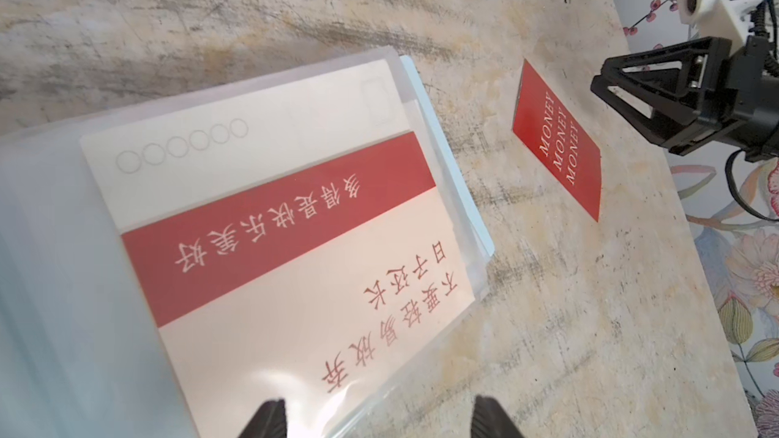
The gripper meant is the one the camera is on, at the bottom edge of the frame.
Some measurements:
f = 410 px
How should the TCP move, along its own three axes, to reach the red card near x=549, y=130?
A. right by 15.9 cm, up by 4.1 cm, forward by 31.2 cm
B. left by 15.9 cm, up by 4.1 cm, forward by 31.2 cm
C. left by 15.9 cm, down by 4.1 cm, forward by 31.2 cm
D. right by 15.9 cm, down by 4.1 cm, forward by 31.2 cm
D
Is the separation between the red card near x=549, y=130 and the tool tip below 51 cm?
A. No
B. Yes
B
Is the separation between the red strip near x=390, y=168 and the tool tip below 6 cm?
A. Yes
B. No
B
